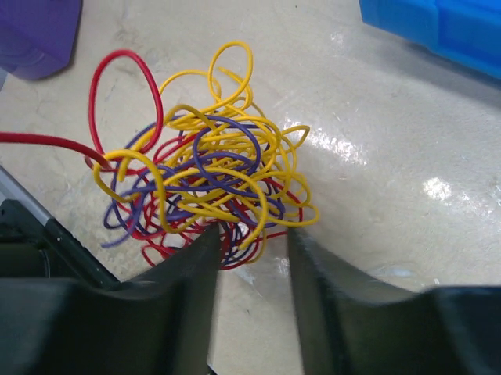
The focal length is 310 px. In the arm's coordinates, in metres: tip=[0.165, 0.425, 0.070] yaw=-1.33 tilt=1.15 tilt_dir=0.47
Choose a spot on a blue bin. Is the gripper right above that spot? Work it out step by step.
Blue bin: pixel (459, 30)
Going straight down, the gripper lands at: (253, 229)
Gap right in the picture ≈ 0.096 m
Gap up in the picture ≈ 0.084 m
Picture right, in the arm's axes = (cos(yaw), sin(yaw)) = (cos(-1.33), sin(-1.33)) = (0.238, -0.971)
Picture up, in the arm's axes = (-sin(yaw), cos(yaw)) = (0.971, 0.238)
Move = gap right * picture right + gap up * picture up = 0.096 * (0.238, -0.971) + 0.084 * (0.971, 0.238) = (0.104, -0.073) m
New position = tip + move = (0.165, 0.425) + (0.104, -0.073) = (0.269, 0.352) m
Length of the move = sqrt(0.104^2 + (-0.073)^2) = 0.127 m
Lined up (within 0.02 m)? 0.127 >= 0.02, so no
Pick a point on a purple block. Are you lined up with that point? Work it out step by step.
Purple block: pixel (37, 27)
Going straight down, the gripper lands at: (253, 229)
Gap right in the picture ≈ -0.236 m
Gap up in the picture ≈ 0.204 m
Picture right, in the arm's axes = (cos(yaw), sin(yaw)) = (cos(-1.33), sin(-1.33)) = (0.238, -0.971)
Picture up, in the arm's axes = (-sin(yaw), cos(yaw)) = (0.971, 0.238)
Move = gap right * picture right + gap up * picture up = -0.236 * (0.238, -0.971) + 0.204 * (0.971, 0.238) = (0.142, 0.278) m
New position = tip + move = (0.165, 0.425) + (0.142, 0.278) = (0.307, 0.703) m
Length of the move = sqrt(0.142^2 + 0.278^2) = 0.312 m
Lined up (within 0.02 m)? 0.312 >= 0.02, so no
